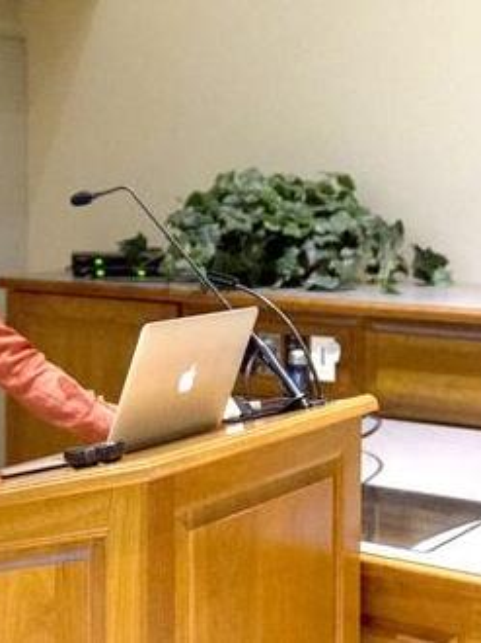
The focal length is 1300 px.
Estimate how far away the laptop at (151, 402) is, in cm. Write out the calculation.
Endpoints: (0, 475), (257, 309)
Actual span ≈ 39.5 cm
Span in the image = √((257 − 0)² + (475 − 309)²) = 306 px
Depth = focal length × actual span ÷ span in the image = 1300 × 39.5 ÷ 306 = 167.8 cm
